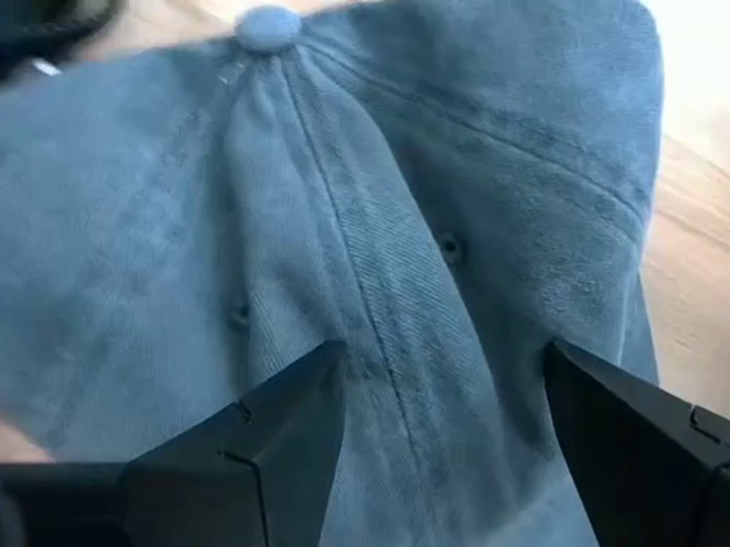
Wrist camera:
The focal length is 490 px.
Which side would I find the grey hat on relative to my fingers, left or right? Left
how far ahead of the gripper tips is the grey hat along its axis 1.8 cm
Homework: in the wrist camera image, how far above or below the gripper axis is the grey hat? Up 3.9 cm
